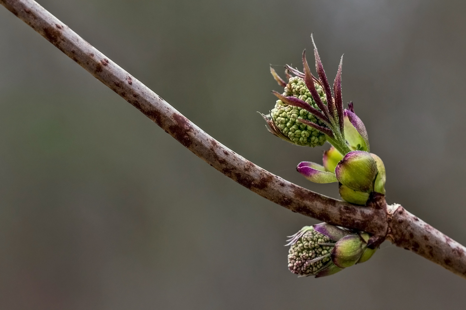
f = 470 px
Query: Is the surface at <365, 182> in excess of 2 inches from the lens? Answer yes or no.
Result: yes
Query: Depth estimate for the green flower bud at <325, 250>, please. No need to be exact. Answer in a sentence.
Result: The range from the camera to the green flower bud at <325, 250> is 4 inches.
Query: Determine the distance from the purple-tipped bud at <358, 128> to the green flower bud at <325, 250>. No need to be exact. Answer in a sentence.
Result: As the crow flies, the purple-tipped bud at <358, 128> to the green flower bud at <325, 250> is 1 inch.
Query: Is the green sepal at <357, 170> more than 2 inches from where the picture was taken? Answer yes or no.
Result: yes
